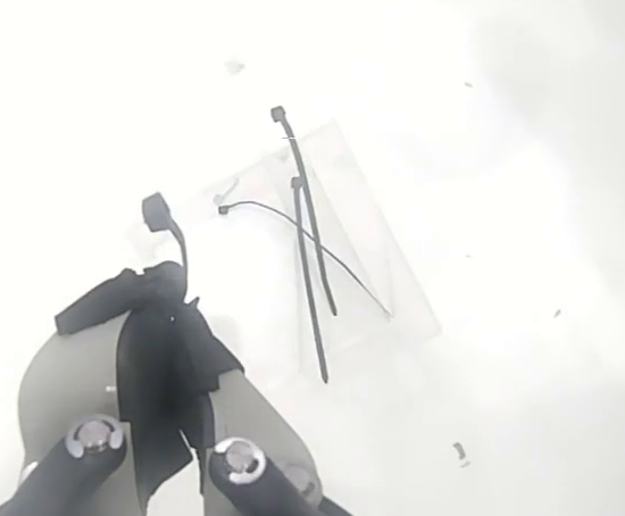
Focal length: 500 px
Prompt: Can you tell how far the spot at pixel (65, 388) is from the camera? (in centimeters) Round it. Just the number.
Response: 9

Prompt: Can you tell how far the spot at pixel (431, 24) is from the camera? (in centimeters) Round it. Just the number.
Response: 27

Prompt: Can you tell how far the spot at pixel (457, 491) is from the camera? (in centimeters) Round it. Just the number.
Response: 25

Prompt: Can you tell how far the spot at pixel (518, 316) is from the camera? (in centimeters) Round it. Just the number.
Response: 27

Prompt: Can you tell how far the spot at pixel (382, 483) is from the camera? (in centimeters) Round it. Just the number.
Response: 24

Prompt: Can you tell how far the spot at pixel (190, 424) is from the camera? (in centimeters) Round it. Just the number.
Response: 11

